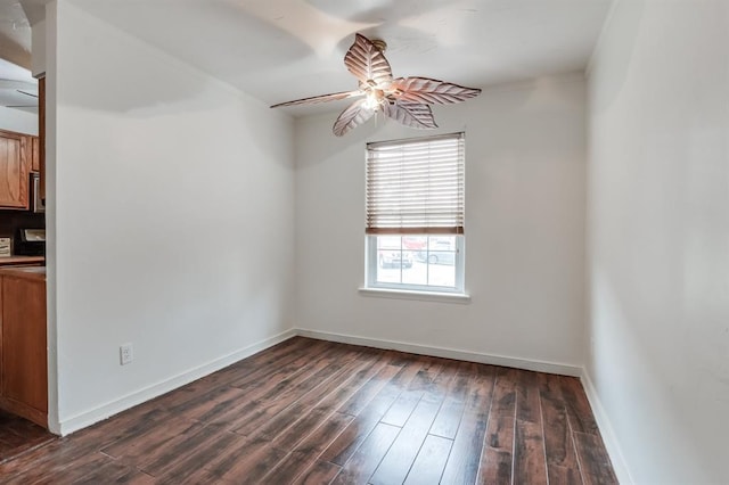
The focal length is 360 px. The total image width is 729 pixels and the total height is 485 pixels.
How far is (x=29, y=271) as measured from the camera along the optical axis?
7.42 ft

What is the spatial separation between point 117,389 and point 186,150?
1.74 m

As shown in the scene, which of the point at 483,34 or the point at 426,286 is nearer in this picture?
the point at 483,34

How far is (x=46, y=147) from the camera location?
205 centimetres

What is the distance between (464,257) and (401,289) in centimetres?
72

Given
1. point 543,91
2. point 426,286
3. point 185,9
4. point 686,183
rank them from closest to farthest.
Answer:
point 686,183, point 185,9, point 543,91, point 426,286

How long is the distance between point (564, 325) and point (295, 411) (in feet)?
7.30

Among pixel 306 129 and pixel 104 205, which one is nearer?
pixel 104 205

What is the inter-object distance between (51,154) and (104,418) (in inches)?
63.7

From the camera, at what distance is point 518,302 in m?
3.07

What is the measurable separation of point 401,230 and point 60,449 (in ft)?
9.38

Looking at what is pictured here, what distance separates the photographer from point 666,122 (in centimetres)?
127

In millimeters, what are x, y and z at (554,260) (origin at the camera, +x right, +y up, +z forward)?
(1572, -146, 2945)

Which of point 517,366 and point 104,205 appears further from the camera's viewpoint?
point 517,366

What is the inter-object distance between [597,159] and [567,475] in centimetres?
191

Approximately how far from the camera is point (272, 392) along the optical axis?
2.64 m

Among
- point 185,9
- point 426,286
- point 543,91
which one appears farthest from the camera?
point 426,286

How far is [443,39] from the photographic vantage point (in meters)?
2.37

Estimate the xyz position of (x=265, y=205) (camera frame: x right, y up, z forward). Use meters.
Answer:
(-1.00, 0.38, 3.61)

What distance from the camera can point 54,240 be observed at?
202 cm

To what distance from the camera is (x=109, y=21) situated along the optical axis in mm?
2197

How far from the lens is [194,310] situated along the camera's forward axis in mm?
2861

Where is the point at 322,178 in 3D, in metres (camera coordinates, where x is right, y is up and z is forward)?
(-0.45, 0.70, 3.88)
